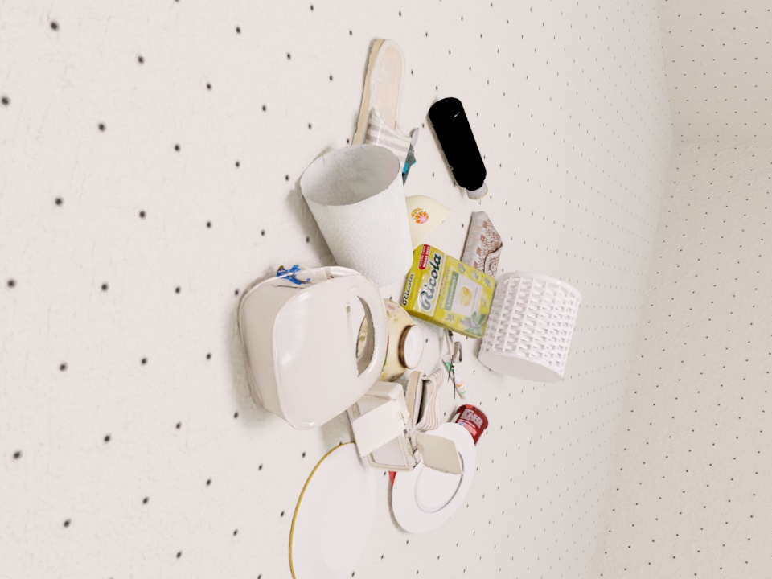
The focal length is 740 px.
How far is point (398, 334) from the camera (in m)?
1.15
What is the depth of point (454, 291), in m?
1.27
